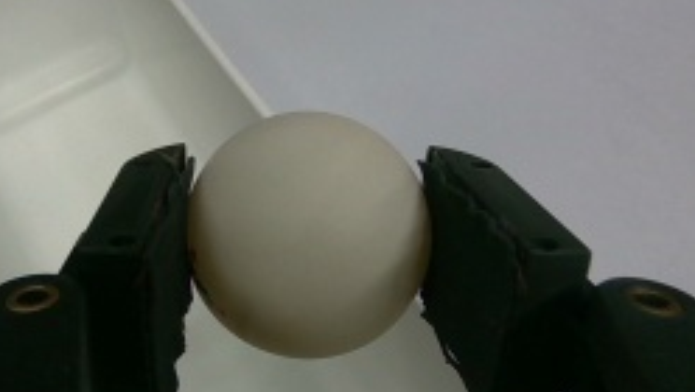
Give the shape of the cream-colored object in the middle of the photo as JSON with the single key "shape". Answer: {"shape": "round"}
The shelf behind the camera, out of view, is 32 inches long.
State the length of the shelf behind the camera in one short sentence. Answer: The shelf is 32 inches long.
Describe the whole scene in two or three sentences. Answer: Two dark gripper jaws hold a smooth, cream-colored ball between them. Behind it on the left is a white container with a straight edge, and a plain light gray surface fills the upper right.
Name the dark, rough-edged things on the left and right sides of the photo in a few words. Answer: gripper jaws
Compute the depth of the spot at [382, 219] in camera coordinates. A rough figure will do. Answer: The camera is 4 in from the spot at [382, 219].
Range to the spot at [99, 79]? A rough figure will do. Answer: About 11 in from the camera.
